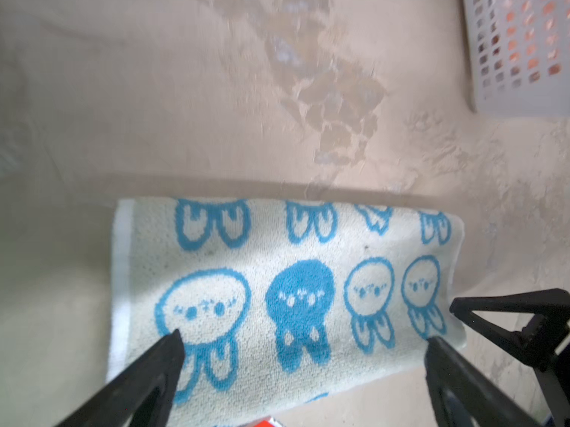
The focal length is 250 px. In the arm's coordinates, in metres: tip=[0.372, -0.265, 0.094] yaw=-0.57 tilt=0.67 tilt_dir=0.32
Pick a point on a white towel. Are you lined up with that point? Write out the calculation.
White towel: at (287, 294)
Spot straight below the gripper: (251, 299)
Error right in the image ≈ 0.024 m
Error up in the image ≈ 0.000 m
Image right, in the arm's axes = (cos(yaw), sin(yaw)) = (cos(-0.57), sin(-0.57)) = (0.842, -0.540)
Image up, in the arm's axes = (-sin(yaw), cos(yaw)) = (0.540, 0.842)
Move = error right × image right + error up × image up = 0.024 × (0.842, -0.540) + 0.000 × (0.540, 0.842) = (0.020, -0.013) m
New position = tip + move = (0.372, -0.265) + (0.020, -0.013) = (0.392, -0.278) m
Distance to move = √(0.020² + (-0.013)²) = 0.024 m
Lined up (within 0.02 m)? 0.024 ≥ 0.02, so no
